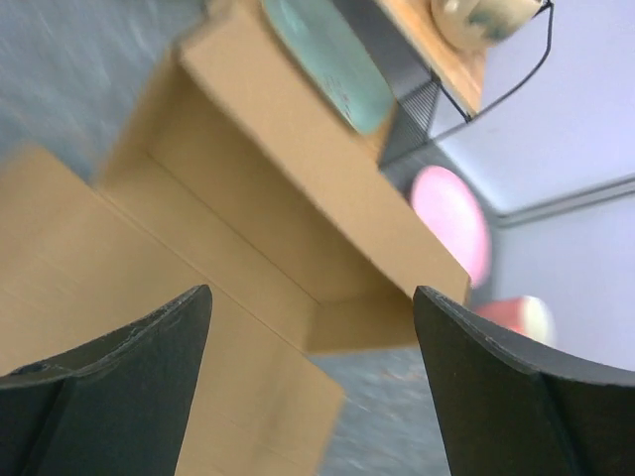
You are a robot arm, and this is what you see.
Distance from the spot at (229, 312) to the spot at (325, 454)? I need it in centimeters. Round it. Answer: approx 18 cm
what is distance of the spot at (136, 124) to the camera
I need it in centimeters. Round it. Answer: Approximately 26 cm.
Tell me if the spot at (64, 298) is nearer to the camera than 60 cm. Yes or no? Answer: yes
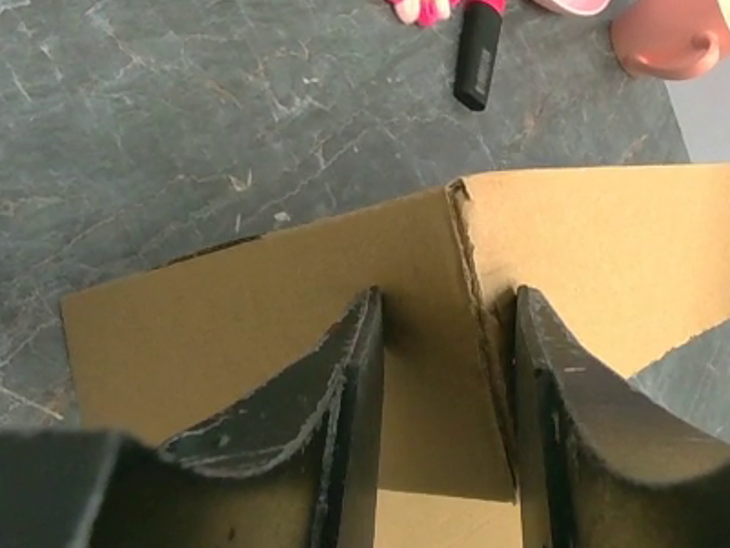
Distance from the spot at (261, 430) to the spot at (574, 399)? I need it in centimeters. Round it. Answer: approx 4 cm
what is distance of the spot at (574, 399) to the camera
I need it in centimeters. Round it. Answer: Approximately 9 cm.
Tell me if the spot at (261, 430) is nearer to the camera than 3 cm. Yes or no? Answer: no
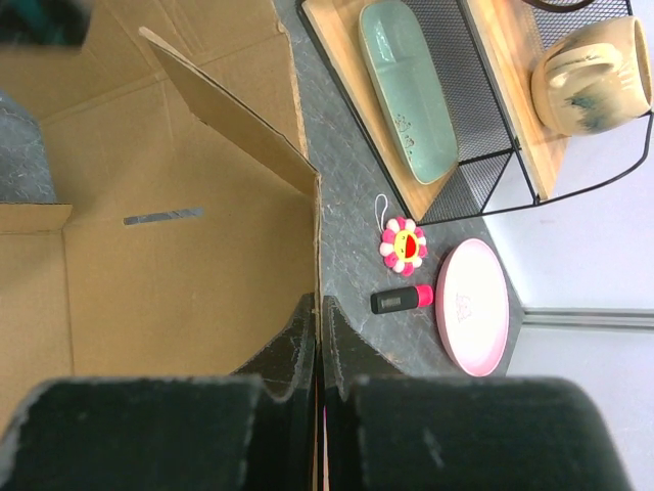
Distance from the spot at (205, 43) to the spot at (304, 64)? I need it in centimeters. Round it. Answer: approx 28 cm
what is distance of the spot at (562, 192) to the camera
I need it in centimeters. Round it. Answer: Approximately 61 cm.
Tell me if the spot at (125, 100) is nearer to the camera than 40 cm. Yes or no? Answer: yes
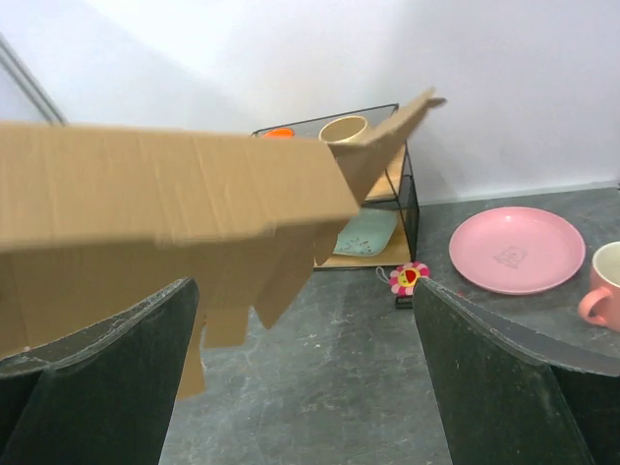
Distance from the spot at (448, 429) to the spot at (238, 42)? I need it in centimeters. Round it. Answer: approx 75 cm
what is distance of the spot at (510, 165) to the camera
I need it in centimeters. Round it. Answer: Approximately 75 cm.
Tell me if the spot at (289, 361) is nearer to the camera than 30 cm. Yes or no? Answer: no
